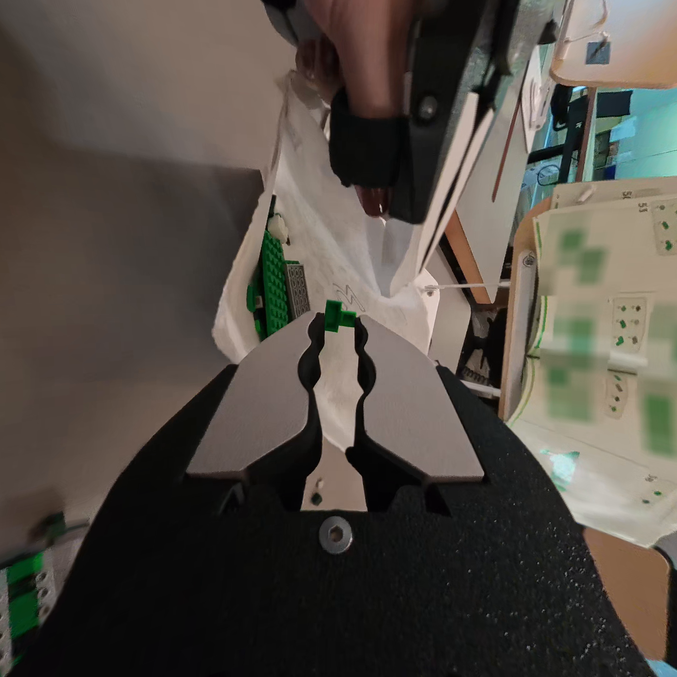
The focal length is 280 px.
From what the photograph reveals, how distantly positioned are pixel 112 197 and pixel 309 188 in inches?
5.16

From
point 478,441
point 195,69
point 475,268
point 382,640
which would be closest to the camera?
point 382,640

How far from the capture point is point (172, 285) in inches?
8.09

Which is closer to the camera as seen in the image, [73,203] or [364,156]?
[364,156]

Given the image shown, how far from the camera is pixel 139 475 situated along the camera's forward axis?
2.43 inches

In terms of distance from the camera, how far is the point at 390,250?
0.129m

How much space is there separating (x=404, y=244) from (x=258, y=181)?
0.186 metres

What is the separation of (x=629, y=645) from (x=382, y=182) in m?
0.127

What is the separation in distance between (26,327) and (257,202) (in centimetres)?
17.6

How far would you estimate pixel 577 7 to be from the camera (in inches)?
23.67

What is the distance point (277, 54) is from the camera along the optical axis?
24.7cm

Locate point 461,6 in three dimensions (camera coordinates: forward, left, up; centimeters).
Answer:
(6.9, -3.0, 8.1)

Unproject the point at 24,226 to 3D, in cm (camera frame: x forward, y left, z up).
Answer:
(15.1, 16.7, 5.9)

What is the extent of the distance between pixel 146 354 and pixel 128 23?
206 millimetres

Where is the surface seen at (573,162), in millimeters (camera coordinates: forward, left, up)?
(2035, -1684, 1264)

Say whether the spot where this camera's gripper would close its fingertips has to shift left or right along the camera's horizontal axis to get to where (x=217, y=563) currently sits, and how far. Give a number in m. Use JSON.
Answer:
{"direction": "left", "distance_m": 0.020}

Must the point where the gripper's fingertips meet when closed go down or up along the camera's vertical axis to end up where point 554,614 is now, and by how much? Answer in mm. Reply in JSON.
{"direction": "down", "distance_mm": 50}

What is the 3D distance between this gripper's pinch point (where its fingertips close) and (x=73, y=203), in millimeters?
169

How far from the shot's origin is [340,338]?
214mm

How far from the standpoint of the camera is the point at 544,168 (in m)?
2.684

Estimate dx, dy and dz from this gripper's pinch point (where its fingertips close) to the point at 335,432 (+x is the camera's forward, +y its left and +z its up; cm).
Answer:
(2.7, 0.2, -6.6)

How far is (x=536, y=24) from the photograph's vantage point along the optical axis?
0.327 feet

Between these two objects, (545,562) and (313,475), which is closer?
(545,562)

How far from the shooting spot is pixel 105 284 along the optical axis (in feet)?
0.584

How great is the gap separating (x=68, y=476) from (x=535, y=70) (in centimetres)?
115.5

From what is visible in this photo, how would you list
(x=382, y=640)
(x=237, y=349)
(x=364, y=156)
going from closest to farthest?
(x=382, y=640) < (x=364, y=156) < (x=237, y=349)

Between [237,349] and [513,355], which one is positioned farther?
[513,355]
